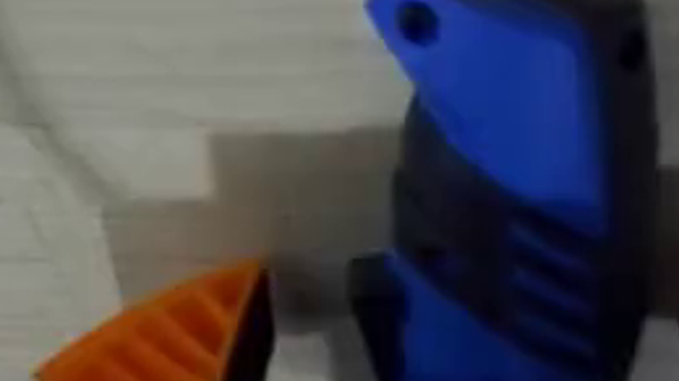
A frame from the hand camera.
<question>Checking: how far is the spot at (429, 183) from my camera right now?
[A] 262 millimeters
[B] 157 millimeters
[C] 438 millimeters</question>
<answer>B</answer>
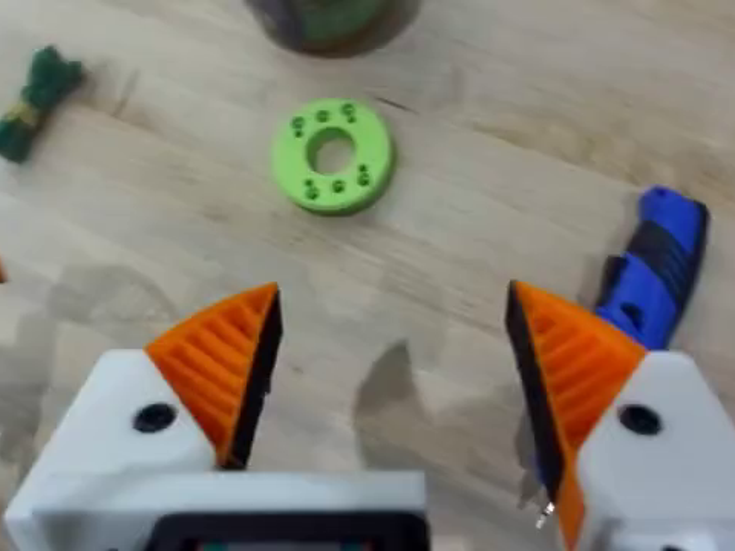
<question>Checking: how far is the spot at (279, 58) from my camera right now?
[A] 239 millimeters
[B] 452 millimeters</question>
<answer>B</answer>
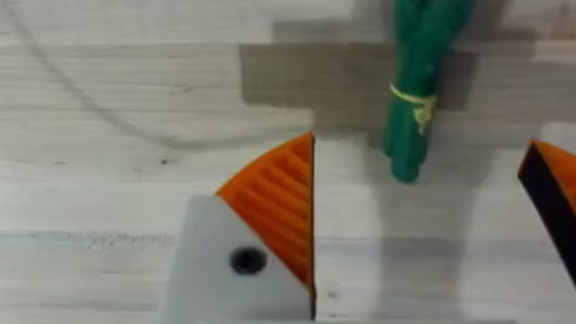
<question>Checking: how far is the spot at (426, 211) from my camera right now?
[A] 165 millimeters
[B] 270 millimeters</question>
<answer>B</answer>
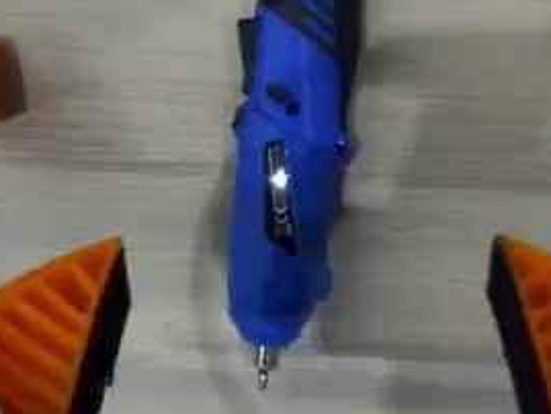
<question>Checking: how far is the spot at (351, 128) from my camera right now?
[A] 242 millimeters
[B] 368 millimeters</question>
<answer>B</answer>
